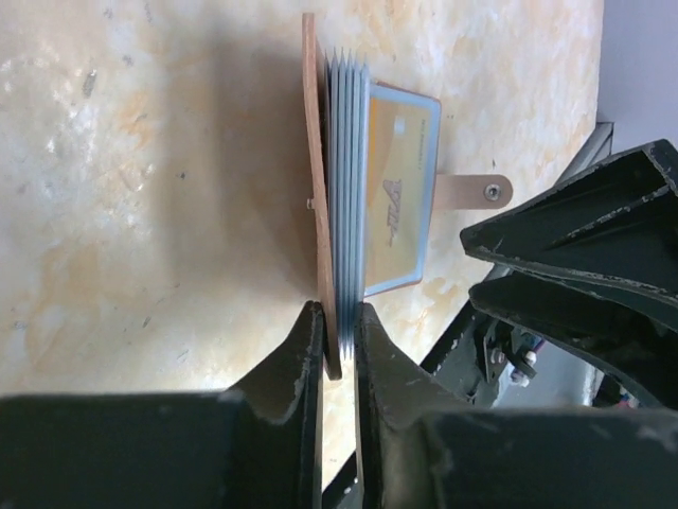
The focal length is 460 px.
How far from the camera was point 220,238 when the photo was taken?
16.2 centimetres

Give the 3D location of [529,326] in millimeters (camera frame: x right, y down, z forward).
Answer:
(98, 37, 235)

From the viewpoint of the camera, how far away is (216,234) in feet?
0.527

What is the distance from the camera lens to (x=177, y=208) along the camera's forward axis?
0.147 metres

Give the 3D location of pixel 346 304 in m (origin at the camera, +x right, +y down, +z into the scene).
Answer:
(0.002, 0.016, 0.143)

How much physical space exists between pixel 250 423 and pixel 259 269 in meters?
0.141

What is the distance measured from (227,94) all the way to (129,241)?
0.058 m

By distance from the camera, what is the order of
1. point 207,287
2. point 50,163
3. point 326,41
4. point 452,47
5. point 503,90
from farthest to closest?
point 503,90
point 452,47
point 326,41
point 207,287
point 50,163

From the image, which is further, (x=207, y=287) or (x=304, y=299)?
(x=304, y=299)

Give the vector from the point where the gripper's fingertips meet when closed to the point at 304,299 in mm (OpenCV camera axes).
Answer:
(-16, 1, 54)

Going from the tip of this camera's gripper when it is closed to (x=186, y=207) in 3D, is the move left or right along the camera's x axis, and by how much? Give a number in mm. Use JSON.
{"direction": "left", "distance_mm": 50}

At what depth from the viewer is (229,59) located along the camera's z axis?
0.495 ft

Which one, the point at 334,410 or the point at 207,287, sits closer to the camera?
the point at 207,287

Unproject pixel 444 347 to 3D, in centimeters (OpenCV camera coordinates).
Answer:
(7.6, 6.7, 33.2)

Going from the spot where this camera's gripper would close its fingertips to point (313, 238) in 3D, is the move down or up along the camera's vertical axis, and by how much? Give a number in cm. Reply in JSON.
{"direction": "up", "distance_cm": 2.6}

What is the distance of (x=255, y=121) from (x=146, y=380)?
3.79 inches

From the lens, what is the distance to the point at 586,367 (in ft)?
2.531

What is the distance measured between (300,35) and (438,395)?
145 millimetres

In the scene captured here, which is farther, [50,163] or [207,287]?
[207,287]

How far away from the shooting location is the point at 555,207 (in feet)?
0.642

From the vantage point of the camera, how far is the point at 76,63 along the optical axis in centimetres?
11.7

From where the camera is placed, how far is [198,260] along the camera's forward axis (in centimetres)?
15.7

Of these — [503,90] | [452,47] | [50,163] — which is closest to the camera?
[50,163]

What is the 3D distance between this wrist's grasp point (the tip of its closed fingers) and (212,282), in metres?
0.048

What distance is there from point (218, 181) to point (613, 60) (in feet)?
1.931

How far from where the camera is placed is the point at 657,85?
1.783 ft

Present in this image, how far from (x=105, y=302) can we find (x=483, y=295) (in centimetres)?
18.6
